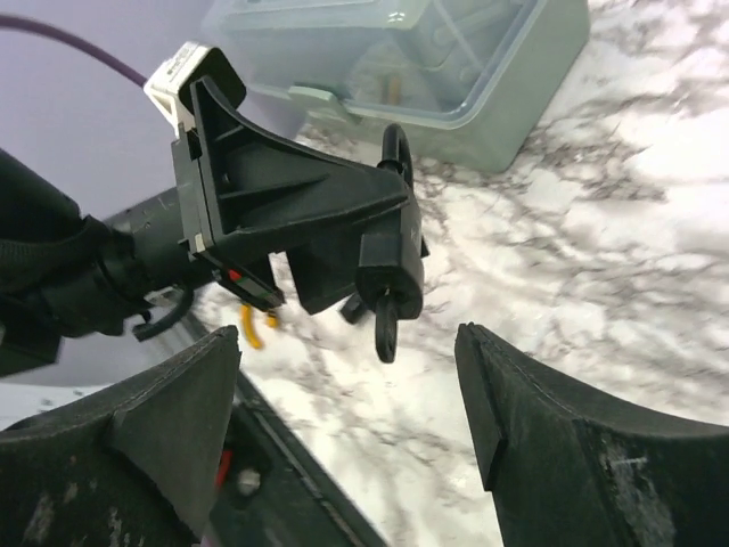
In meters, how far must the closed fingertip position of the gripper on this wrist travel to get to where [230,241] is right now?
0.070

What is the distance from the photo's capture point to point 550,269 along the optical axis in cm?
40.0

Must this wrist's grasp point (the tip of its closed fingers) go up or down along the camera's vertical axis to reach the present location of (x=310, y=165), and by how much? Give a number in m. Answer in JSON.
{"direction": "up", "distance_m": 0.070}

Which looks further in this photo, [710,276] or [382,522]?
[382,522]

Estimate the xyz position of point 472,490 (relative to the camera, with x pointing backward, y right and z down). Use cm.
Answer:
(-37.2, 8.7, 17.9)

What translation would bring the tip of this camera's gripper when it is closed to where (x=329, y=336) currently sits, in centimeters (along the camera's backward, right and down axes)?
(-38.4, -4.0, 5.2)

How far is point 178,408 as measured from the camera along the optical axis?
3.91 inches

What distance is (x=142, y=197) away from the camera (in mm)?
684

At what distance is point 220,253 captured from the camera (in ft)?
0.615

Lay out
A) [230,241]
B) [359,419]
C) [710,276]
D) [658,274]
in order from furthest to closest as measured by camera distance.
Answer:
[359,419]
[658,274]
[710,276]
[230,241]

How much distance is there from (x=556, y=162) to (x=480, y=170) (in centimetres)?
8.1

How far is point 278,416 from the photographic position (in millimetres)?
537

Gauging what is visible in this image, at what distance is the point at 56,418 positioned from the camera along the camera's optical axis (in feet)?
0.247

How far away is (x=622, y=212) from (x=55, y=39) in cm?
67.9

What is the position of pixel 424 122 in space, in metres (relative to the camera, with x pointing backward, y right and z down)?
(-0.403, 0.051, -0.139)

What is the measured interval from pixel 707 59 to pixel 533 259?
22.5 centimetres

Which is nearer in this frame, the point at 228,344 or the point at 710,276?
the point at 228,344

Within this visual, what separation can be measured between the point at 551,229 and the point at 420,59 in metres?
0.192

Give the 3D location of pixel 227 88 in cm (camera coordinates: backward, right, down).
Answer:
(-27.6, -8.7, -11.7)

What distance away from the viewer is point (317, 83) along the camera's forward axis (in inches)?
19.50

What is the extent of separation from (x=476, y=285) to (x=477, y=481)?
17.7cm

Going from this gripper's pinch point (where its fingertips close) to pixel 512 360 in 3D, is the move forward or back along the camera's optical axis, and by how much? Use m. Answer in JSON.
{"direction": "back", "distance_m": 0.044}

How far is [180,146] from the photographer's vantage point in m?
0.227

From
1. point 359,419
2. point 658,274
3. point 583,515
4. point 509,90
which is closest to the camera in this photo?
point 583,515

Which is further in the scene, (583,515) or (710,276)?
(710,276)

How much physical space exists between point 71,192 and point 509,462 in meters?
0.709

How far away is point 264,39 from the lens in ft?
1.588
